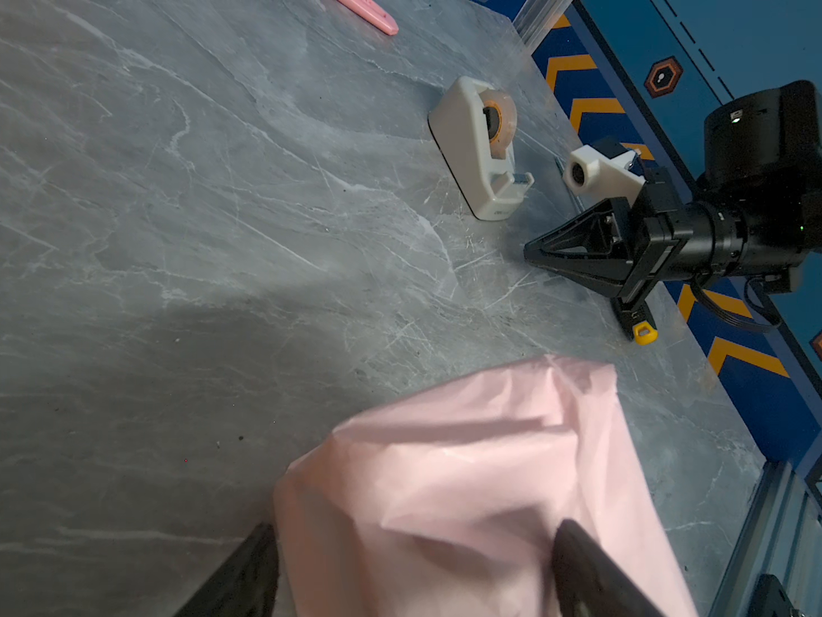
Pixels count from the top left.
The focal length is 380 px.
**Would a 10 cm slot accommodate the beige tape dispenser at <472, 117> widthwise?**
yes

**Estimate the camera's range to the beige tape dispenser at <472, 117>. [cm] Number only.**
33.4

